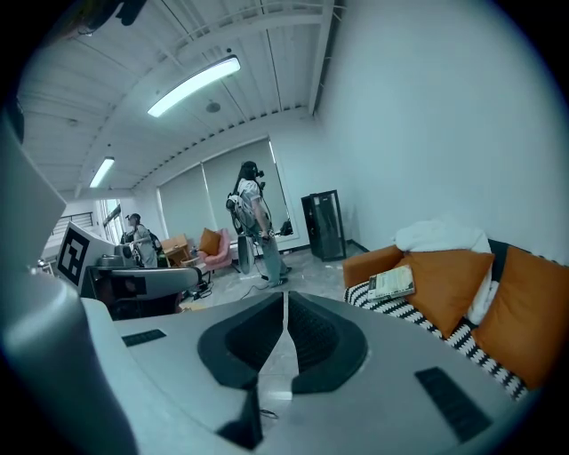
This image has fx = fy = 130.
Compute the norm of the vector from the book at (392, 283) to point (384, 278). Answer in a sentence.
The Euclidean distance from the book at (392, 283) to point (384, 278) measures 0.07m.
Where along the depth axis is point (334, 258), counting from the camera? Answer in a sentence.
From the lens, point (334, 258) is about 1.96m away.
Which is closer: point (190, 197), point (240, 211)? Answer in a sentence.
For point (190, 197) versus point (240, 211), closer to the camera is point (240, 211).
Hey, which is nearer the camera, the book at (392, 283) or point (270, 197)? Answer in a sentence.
Between the book at (392, 283) and point (270, 197), the one closer to the camera is the book at (392, 283).
